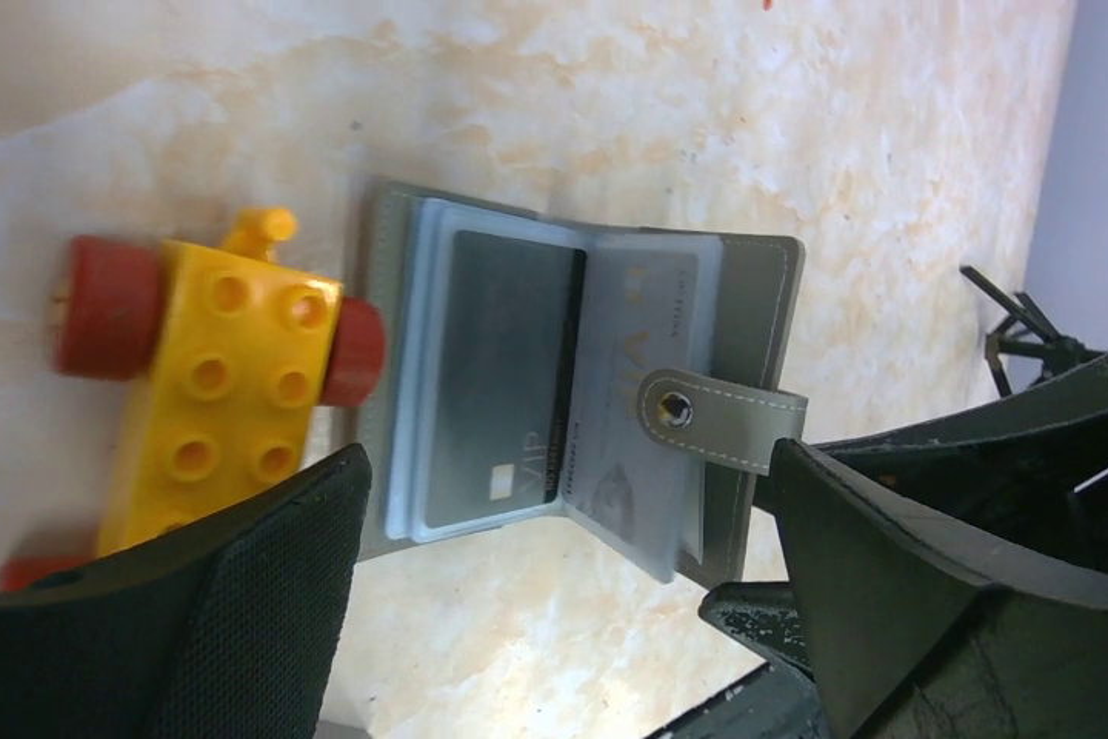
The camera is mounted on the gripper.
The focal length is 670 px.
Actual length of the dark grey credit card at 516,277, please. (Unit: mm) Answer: close to 86mm
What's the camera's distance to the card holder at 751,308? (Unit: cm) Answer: I'd estimate 17.6cm.
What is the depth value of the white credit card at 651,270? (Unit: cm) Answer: Depth: 19.3cm.
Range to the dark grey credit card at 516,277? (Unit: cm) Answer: Estimated at 19.9cm.
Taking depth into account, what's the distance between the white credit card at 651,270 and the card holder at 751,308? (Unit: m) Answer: Looks like 0.032m.
